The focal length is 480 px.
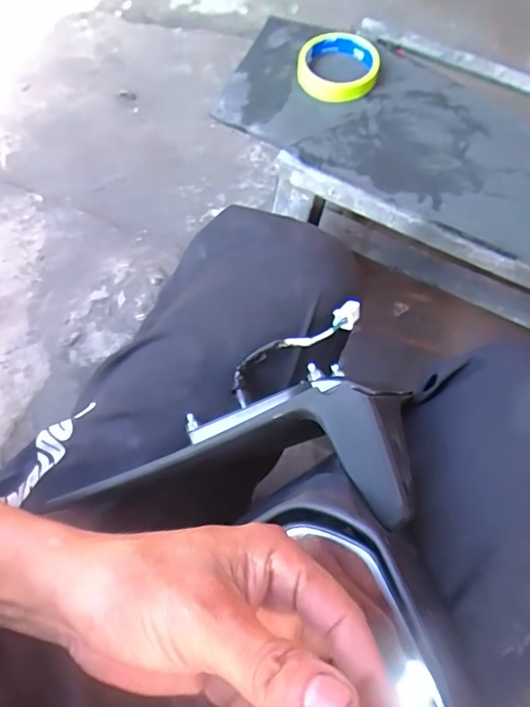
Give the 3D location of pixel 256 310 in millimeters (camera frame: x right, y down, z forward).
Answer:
(-7, -34, 377)

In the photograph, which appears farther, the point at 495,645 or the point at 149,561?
the point at 495,645

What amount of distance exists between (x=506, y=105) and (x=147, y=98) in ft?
2.30

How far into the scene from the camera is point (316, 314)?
39.2 cm

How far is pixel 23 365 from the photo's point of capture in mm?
791

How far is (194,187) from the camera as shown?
92.6 centimetres

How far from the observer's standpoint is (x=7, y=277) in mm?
844

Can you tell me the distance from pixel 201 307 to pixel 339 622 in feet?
0.81

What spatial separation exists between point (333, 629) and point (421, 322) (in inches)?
27.89

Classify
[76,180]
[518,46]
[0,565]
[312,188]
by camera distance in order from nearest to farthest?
[0,565], [312,188], [76,180], [518,46]

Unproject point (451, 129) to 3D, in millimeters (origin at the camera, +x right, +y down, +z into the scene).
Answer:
(203, -244, 524)

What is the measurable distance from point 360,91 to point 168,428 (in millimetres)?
423

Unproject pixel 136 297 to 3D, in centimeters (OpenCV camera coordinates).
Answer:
(-21.2, -9.3, 79.5)

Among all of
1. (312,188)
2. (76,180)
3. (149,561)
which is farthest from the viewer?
(76,180)

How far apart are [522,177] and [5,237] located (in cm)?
83.1

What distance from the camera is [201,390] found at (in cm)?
36.6

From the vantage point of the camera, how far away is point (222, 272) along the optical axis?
397 mm

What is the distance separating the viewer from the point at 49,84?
1016mm

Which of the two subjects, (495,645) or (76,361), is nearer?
(495,645)

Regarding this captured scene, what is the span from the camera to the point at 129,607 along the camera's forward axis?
0.18 m

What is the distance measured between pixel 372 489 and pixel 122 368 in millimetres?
215

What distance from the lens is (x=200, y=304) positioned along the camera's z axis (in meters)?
0.38
